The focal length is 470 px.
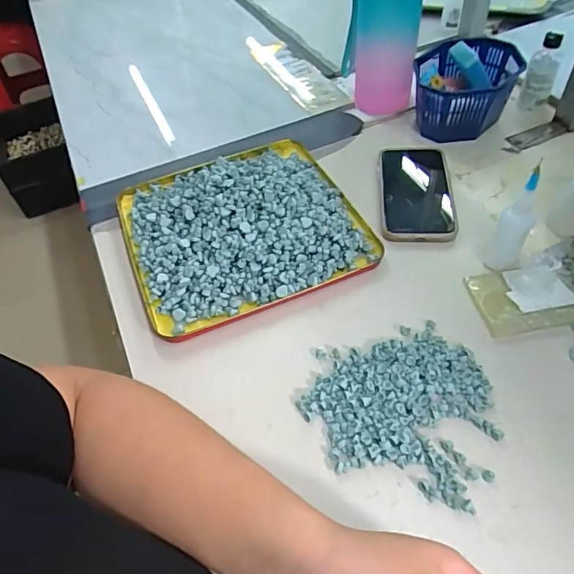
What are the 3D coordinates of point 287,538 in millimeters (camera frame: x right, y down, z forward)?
(0, 135, 251)

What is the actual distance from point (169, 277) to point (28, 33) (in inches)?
88.06

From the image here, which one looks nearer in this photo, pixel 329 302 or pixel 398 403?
pixel 398 403

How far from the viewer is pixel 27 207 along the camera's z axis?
206.2 cm

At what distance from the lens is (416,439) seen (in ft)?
1.155

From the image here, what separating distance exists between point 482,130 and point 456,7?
32.2cm

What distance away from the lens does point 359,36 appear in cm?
65.8

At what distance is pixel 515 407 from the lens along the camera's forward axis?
0.369 m

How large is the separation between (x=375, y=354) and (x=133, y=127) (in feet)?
1.812

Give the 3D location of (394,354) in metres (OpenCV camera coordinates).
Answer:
(0.091, 0.058, 0.397)

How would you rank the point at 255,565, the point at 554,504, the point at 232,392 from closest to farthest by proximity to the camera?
the point at 255,565, the point at 554,504, the point at 232,392

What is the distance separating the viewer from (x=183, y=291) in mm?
451

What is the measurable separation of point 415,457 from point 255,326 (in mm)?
179

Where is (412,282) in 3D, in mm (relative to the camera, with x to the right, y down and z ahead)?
(124, -4, 459)

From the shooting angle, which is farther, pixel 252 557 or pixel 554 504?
pixel 554 504

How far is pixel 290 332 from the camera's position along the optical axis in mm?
429

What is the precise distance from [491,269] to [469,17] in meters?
0.541

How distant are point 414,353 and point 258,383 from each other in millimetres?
135

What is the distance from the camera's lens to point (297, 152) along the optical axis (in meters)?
0.593

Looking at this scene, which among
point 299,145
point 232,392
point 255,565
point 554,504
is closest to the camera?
point 255,565

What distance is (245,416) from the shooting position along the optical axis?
38.3 centimetres

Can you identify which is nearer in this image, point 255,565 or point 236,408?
point 255,565

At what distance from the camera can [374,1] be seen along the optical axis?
0.593 meters
